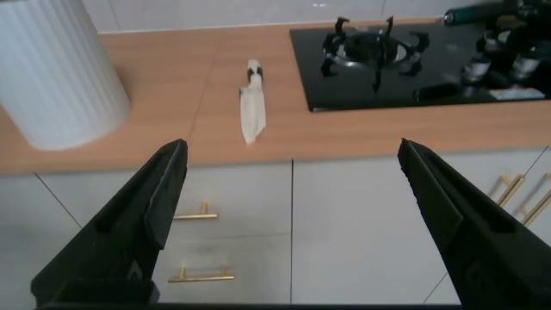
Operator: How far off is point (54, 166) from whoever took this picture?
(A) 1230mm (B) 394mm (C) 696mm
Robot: B
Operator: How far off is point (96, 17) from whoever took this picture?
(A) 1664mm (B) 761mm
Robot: B
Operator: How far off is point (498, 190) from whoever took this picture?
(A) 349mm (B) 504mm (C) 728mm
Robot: B
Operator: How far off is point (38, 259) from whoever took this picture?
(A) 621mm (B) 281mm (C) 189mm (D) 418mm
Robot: A
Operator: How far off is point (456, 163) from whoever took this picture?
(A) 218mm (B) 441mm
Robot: B
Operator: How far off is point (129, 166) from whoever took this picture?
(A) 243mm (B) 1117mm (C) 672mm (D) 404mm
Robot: D
